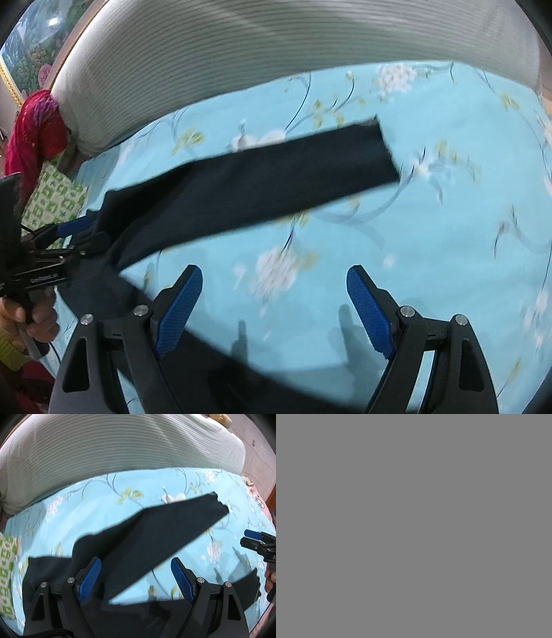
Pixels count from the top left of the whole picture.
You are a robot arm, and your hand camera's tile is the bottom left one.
Query: Looking at this photo, what's the depth of the striped bolster at (x=120, y=448) (millimeters)? A rough figure will do.
Result: approximately 261 millimetres
Query: Which object, the spot at (x=70, y=486) or the dark pants at (x=155, y=531), has more distance to the camera?
Result: the spot at (x=70, y=486)
Query: The bed at (x=120, y=510): how much farther than the spot at (x=146, y=600) (millimeters)? A rough figure will do.
Result: approximately 109 millimetres
Query: What depth would a depth sensor at the camera report for the spot at (x=205, y=521) (millimeters)? A rough figure will do.
Result: approximately 254 millimetres
Query: For the spot at (x=119, y=602) and the spot at (x=127, y=515), which is farther from the camera?
Result: the spot at (x=127, y=515)
Query: What's the distance to the spot at (x=175, y=522) from the camera position (millimeters)? A rough figure will do.
Result: approximately 255 millimetres
